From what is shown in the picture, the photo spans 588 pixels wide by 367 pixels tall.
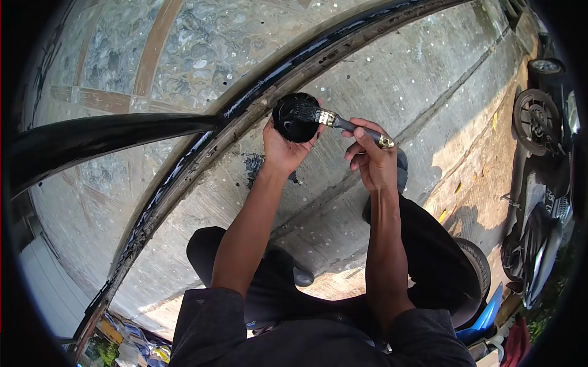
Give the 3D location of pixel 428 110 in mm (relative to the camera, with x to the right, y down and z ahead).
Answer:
(458, -231, 509)

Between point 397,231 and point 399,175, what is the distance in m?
0.294

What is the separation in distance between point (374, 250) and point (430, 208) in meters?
0.574

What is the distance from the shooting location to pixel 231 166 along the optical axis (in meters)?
0.505

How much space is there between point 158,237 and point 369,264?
0.732 metres

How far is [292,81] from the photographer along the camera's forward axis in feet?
1.716

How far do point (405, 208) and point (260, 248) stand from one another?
0.409m

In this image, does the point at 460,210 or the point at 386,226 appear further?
the point at 460,210

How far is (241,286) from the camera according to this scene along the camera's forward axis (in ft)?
0.880

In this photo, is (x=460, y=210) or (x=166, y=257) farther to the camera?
(x=460, y=210)

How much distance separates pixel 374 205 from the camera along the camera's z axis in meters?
0.320

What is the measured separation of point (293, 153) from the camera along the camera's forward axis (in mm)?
351

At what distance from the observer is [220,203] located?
0.544 meters

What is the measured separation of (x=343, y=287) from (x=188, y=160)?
87.0 centimetres

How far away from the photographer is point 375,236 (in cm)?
31.5

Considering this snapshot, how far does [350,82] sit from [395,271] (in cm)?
46.6

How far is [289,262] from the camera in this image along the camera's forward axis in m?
0.618

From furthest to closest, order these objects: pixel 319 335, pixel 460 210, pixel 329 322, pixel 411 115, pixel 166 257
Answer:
pixel 460 210
pixel 166 257
pixel 411 115
pixel 329 322
pixel 319 335

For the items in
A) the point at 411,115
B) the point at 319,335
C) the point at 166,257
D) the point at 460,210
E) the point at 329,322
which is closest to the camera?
the point at 319,335

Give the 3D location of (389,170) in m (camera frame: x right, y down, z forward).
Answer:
(0.148, -0.011, 0.276)

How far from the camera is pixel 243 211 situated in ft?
1.047

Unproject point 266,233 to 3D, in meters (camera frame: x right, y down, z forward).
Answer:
(-0.057, 0.102, 0.330)

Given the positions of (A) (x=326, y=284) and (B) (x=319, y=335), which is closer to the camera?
(B) (x=319, y=335)
